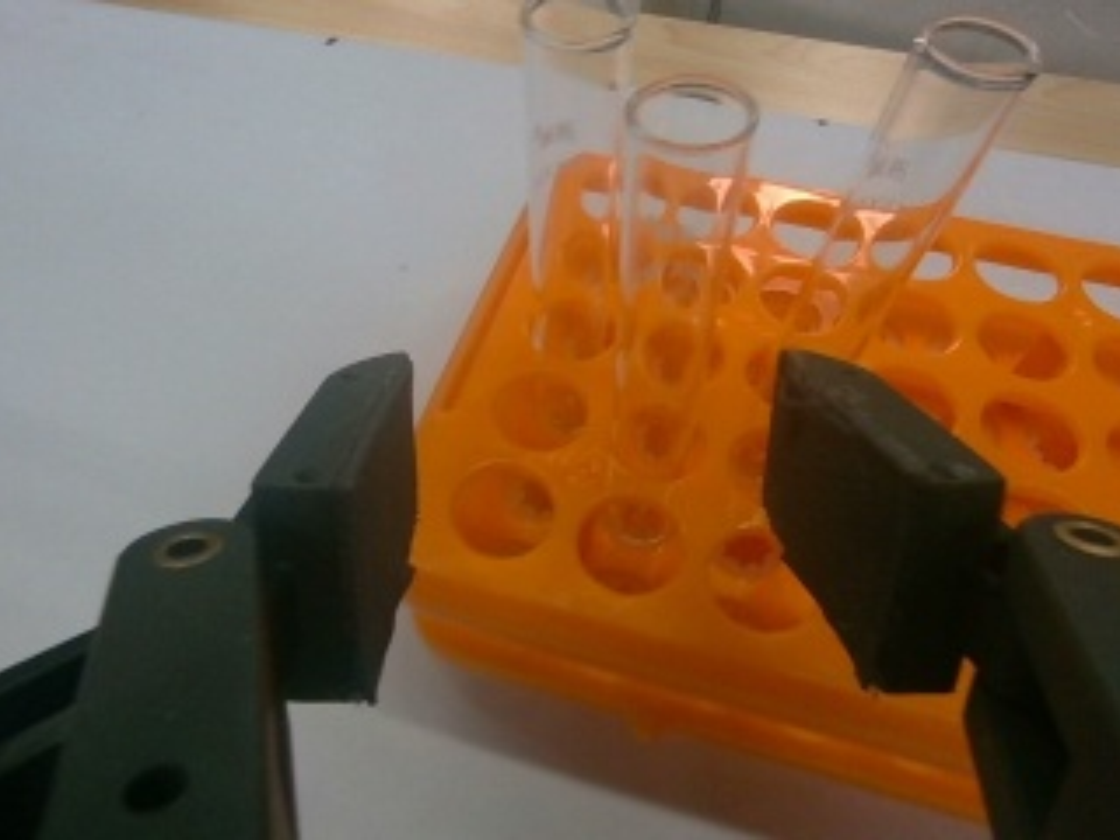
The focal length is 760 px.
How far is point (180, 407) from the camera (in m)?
0.204
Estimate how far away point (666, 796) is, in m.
0.149
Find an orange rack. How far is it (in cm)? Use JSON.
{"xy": [1076, 351], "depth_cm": 15.2}
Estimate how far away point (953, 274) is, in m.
0.165
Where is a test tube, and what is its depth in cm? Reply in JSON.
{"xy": [967, 71], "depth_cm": 9.0}
